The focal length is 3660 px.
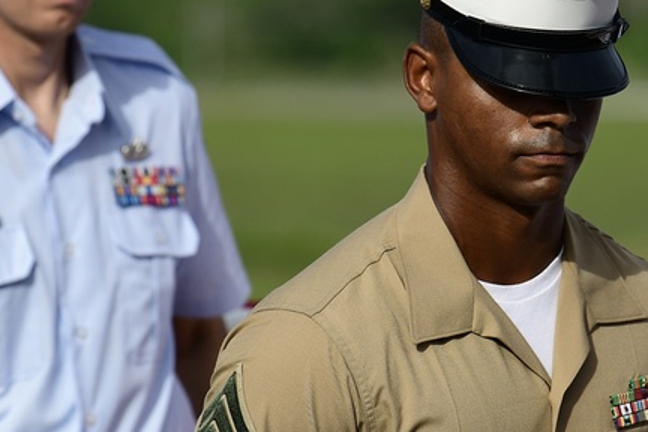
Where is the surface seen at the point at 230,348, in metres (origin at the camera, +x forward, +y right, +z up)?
(4.02, -0.10, -0.15)

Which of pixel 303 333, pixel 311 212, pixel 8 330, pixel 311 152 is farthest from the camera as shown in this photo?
pixel 311 152

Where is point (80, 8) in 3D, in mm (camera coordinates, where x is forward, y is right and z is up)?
(6152, -407, 347)

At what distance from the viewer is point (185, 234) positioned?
21.0ft

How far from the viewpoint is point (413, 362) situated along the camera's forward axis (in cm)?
397

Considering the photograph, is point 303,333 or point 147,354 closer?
point 303,333

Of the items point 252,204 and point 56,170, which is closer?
point 56,170

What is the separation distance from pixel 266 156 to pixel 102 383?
6921 centimetres

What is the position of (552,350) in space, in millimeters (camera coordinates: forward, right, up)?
(4171, 261, -153)

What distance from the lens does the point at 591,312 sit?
14.1 feet

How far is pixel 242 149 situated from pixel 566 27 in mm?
74289

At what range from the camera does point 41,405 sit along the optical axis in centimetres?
586

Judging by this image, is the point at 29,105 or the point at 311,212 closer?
the point at 29,105

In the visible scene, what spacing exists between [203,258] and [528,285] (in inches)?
97.5

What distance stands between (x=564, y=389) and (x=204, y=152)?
108 inches

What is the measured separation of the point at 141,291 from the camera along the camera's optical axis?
620 centimetres

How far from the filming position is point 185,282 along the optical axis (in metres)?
6.66

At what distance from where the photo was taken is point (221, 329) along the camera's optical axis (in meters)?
6.83

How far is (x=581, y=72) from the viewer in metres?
4.05

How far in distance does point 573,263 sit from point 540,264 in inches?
1.6

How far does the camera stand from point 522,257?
423cm

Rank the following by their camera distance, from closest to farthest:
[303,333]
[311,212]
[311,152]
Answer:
1. [303,333]
2. [311,212]
3. [311,152]

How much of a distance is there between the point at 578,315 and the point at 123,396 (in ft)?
6.36
